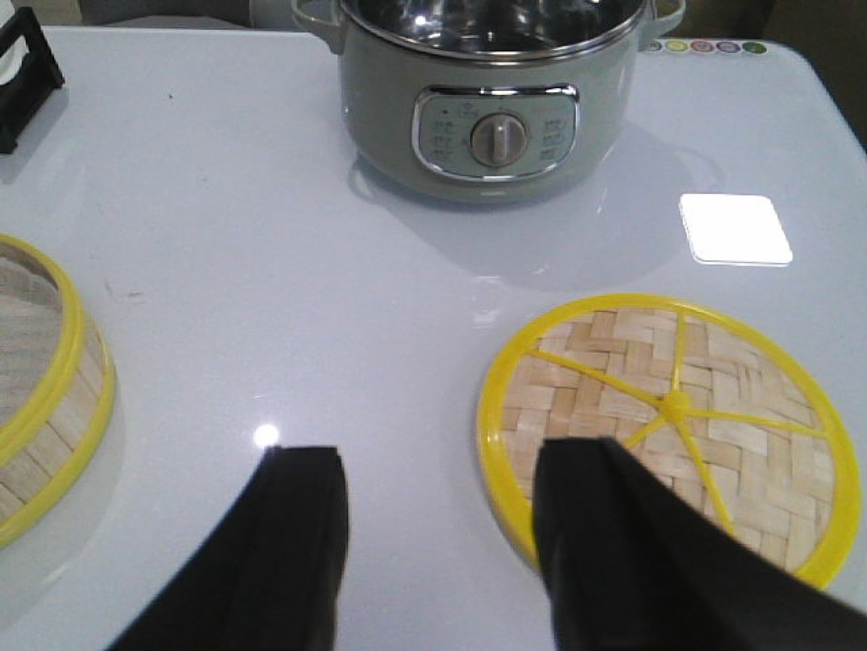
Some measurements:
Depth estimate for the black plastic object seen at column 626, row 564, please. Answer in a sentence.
In this image, the depth of the black plastic object seen at column 626, row 564 is roughly 84 millimetres.
